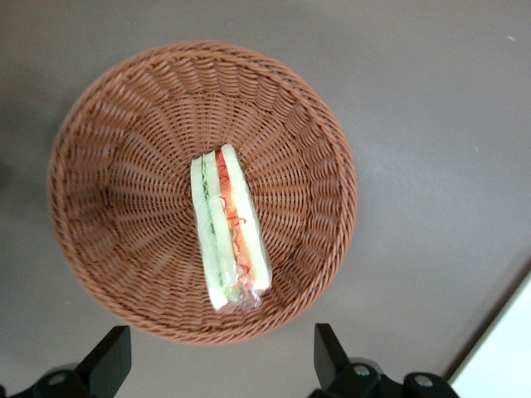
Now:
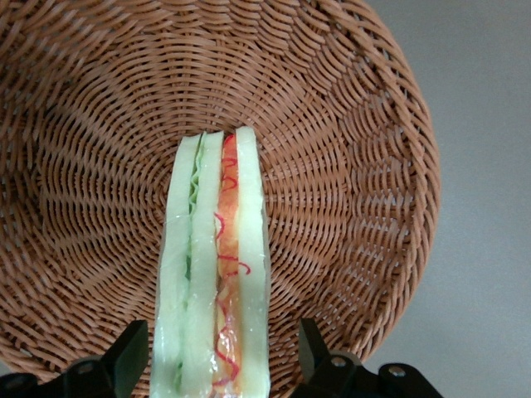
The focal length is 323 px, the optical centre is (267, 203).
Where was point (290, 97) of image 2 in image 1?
[249, 118]
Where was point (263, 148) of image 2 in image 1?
[241, 154]
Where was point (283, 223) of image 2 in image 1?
[266, 197]
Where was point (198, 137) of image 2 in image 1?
[200, 158]
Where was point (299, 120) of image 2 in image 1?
[259, 131]
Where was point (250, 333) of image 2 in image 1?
[252, 250]
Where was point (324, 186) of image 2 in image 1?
[286, 167]
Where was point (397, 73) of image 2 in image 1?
[302, 90]
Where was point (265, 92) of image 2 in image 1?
[233, 120]
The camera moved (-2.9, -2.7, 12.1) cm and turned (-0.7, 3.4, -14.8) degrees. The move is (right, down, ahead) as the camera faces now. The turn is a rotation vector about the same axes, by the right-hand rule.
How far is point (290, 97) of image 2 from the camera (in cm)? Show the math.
Same point in image 1: (249, 118)
Lens distortion: small
With the camera's turn undone = (249, 118) rotated by (0.7, -3.4, 14.8) degrees = (253, 109)
Shift in x = 253 - 290 = -37 px
Pixels from centre = 253 - 267 = -14 px
Depth = (focal length * move right - pixels from centre * move ahead) / shift = (323 * (-2.9) - (-14) * 12.1) / (-37) = (-936.7 - (-169.4)) / (-37) = -767.3 / (-37) = 20.7 cm
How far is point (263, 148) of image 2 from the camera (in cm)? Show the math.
Same point in image 1: (241, 154)
Lens distortion: small
With the camera's turn undone = (241, 154) rotated by (0.7, -3.4, 14.8) degrees = (236, 142)
Shift in x = 236 - 263 = -27 px
Pixels from centre = 236 - 267 = -31 px
Depth = (focal length * move right - pixels from centre * move ahead) / shift = (323 * (-2.9) - (-31) * 12.1) / (-27) = (-936.7 - (-375.1)) / (-27) = -561.6 / (-27) = 20.8 cm
